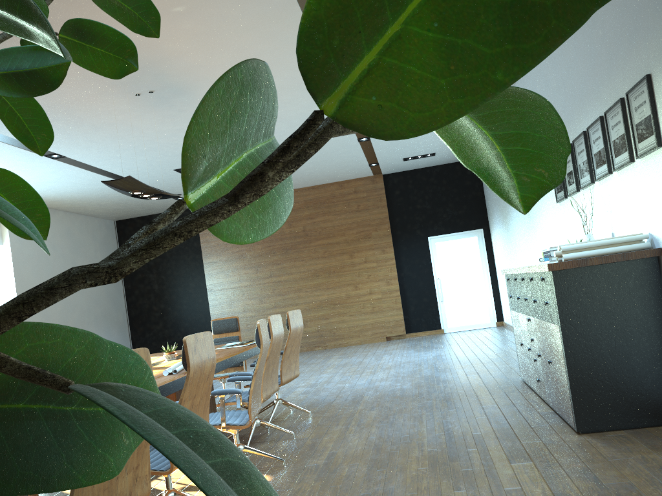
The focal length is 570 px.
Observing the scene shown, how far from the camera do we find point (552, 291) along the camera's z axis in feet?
13.7

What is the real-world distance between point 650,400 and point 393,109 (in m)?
4.38

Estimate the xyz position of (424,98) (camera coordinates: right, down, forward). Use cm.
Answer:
(5, -10, 32)

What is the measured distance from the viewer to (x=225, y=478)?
1.02ft

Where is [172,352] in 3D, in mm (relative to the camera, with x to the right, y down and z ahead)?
(-1644, 817, 5957)

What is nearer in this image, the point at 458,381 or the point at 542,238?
the point at 458,381

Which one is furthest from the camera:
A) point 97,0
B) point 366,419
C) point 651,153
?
point 366,419

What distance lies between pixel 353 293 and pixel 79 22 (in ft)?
38.4

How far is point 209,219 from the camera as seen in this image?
33 cm

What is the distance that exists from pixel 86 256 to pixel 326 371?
21.2 feet

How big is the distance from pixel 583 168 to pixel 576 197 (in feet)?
1.66

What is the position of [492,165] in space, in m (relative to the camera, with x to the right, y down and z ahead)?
(0.16, -0.11, 0.58)

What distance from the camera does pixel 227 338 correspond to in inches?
299

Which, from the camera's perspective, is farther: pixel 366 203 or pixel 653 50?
pixel 366 203

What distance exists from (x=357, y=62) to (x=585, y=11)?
0.12 m

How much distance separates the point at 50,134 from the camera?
4.08 feet

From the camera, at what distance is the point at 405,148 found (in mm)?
10649

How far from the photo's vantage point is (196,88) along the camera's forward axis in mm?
6365

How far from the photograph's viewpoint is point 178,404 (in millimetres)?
344

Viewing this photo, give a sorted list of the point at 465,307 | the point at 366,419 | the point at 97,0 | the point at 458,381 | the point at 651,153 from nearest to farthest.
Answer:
the point at 97,0, the point at 651,153, the point at 366,419, the point at 458,381, the point at 465,307

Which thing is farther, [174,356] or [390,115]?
[174,356]

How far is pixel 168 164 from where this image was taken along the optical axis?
9393 millimetres

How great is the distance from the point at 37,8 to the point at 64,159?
8.74 meters
